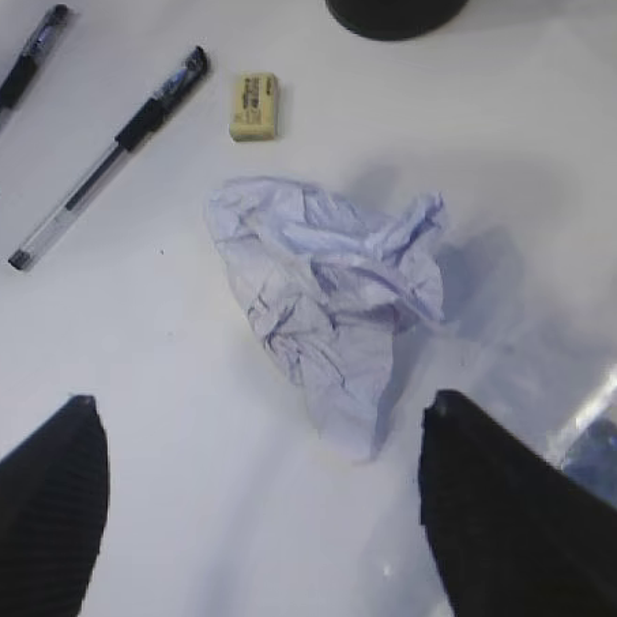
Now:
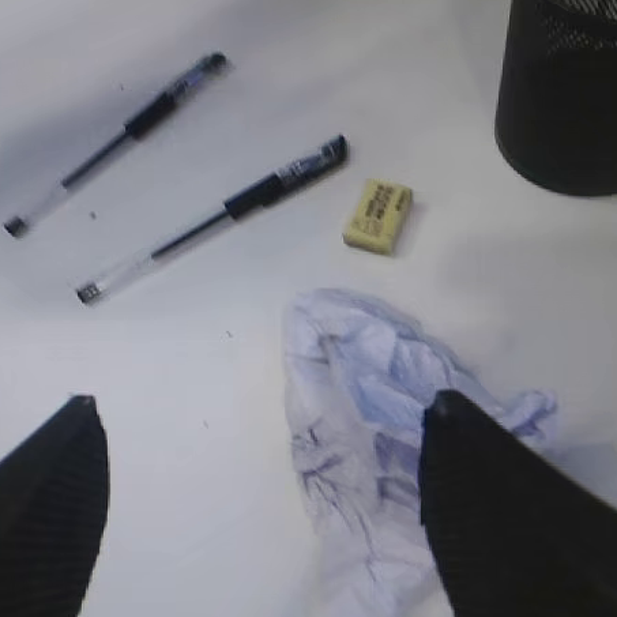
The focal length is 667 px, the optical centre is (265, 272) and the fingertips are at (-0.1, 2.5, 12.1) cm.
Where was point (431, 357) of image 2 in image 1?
[336, 202]
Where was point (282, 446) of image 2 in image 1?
[240, 323]
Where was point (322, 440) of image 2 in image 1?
[271, 302]
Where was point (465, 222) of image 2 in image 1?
[327, 89]
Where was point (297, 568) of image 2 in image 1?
[285, 415]
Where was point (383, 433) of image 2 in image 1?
[315, 260]
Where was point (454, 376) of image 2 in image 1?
[359, 211]
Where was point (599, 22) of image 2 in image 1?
out of view
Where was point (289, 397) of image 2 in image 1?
[232, 278]
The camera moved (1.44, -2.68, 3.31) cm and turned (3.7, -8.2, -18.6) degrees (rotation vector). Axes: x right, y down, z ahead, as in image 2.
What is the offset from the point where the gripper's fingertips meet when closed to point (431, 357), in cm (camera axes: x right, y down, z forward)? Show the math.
Same point in image 1: (336, 202)
Lens distortion: small
With the camera's turn undone = (336, 202) rotated by (-3.7, 8.2, 18.6) degrees = (445, 286)
Shift in y = 286 − 357 = -71 px
Pixels from centre = 286 − 272 = 14 px
Depth = (focal length × move down − pixels from centre × move ahead) / shift = (667 × (-2.68) − 14 × 3.31) / (-71) = (-1787.56 − 46.34) / (-71) = -1833.9 / (-71) = 25.8 cm
Right of the camera = (x − centre x) × depth / focal length = (431 − 265) × 25.8 / 667 = 6.4 cm
Down from the camera = (y − centre y) × depth / focal length = (357 − 272) × 25.8 / 667 = 3.3 cm
From the fingertips = (right, down, depth) − fingertips = (6.4, 3.3, 25.8) − (-0.1, 2.5, 12.1) = (6.5, 0.8, 13.7) cm
Would closing now pinch that exact spot? no
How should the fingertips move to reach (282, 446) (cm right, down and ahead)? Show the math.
Same point in image 1: (240, 323)
Lens distortion: small
With the camera's turn undone = (240, 323) rotated by (-3.7, 8.2, 18.6) degrees = (312, 371)
Shift in y = 371 − 446 = -75 px
Pixels from centre = 371 − 272 = 99 px
Depth = (focal length × move down − pixels from centre × move ahead) / shift = (667 × (-2.68) − 99 × 3.31) / (-75) = (-1787.56 − 327.69) / (-75) = -2115.25 / (-75) = 28.2 cm
Right of the camera = (x − centre x) × depth / focal length = (282 − 265) × 28.2 / 667 = 0.7 cm
Down from the camera = (y − centre y) × depth / focal length = (446 − 272) × 28.2 / 667 = 7.4 cm
From the fingertips = (right, down, depth) − fingertips = (0.7, 7.4, 28.2) − (-0.1, 2.5, 12.1) = (0.8, 4.9, 16.1) cm
Would closing now pinch that exact spot? no
